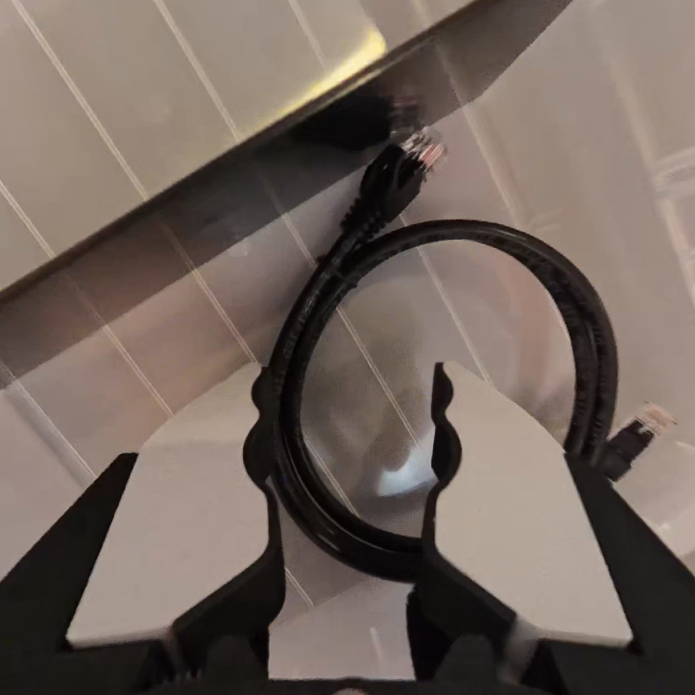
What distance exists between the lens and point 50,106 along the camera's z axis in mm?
150

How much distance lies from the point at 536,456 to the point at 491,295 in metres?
0.090

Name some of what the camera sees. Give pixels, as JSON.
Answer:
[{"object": "coiled black cord", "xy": [579, 304]}]

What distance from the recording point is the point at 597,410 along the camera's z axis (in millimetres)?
151

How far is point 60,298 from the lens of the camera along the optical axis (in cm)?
13.7

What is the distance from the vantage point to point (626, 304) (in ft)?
0.542

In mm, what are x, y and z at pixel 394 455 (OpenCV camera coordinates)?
(18, 43, 169)

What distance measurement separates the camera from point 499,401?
0.346ft

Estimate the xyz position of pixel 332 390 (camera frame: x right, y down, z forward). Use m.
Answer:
(-0.005, 0.017, 0.165)

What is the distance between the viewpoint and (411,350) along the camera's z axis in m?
0.166

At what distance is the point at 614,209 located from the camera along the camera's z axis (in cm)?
15.8

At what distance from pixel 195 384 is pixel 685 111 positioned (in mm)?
158

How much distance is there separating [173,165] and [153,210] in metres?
0.047

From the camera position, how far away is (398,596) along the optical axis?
17.6 centimetres
